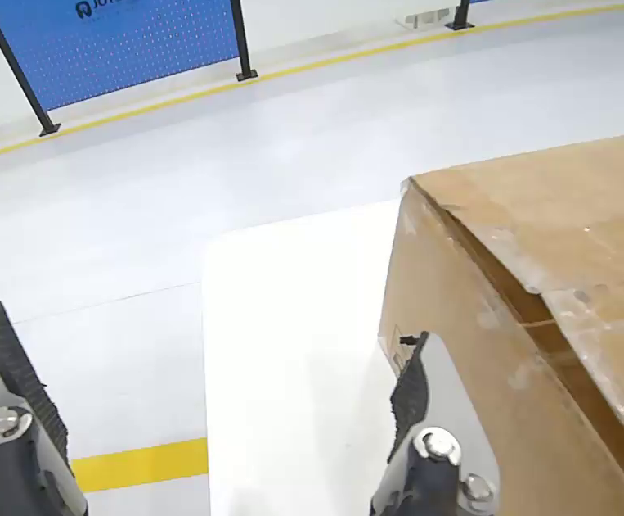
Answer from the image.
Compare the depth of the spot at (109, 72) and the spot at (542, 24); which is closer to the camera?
the spot at (109, 72)
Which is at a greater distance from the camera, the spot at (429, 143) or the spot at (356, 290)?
the spot at (429, 143)
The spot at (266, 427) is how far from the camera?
approximately 0.30 m
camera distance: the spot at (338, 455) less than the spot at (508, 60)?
yes
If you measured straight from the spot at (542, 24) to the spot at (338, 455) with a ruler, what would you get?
approximately 3.40 m
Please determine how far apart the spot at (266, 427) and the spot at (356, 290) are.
approximately 0.17 m
